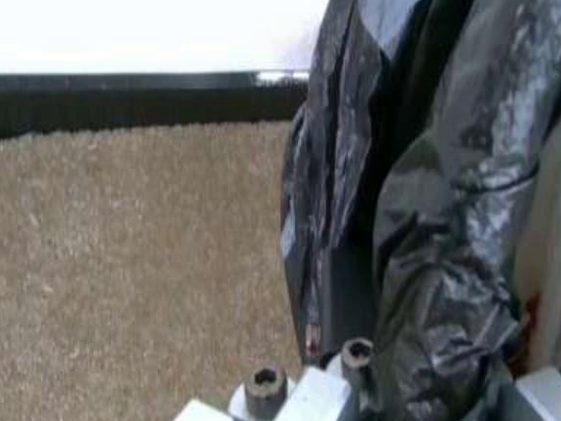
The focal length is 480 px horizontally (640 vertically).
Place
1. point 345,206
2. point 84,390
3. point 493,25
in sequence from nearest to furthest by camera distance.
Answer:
point 493,25 < point 345,206 < point 84,390

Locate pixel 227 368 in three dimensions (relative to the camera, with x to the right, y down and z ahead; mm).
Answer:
(-42, 98, 395)

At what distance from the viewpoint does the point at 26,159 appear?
0.403 metres

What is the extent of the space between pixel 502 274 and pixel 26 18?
13.21 inches

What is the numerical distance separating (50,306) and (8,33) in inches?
5.76

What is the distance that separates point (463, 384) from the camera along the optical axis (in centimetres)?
7.6

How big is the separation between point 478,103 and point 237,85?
354 millimetres

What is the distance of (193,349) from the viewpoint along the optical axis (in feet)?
1.290

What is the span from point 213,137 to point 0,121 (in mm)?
160

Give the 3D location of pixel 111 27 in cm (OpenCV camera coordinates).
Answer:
(-11.4, -9.3, 34.8)

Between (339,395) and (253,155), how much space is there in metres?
0.372

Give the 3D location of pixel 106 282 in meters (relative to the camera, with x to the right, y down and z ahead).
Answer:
(-0.135, 0.043, 0.392)

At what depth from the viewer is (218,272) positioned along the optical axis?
0.414 m

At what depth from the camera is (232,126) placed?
45.1 centimetres

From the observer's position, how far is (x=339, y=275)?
0.374ft

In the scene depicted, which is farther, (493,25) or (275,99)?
(275,99)

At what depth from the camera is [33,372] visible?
1.197 feet

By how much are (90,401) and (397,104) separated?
13.12 inches

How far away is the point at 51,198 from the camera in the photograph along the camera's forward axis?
39.9 centimetres

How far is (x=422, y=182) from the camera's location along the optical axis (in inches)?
3.26

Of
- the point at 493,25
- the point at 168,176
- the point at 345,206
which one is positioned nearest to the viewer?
the point at 493,25

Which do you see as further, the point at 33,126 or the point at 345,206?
the point at 33,126

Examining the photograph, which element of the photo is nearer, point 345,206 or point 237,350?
point 345,206
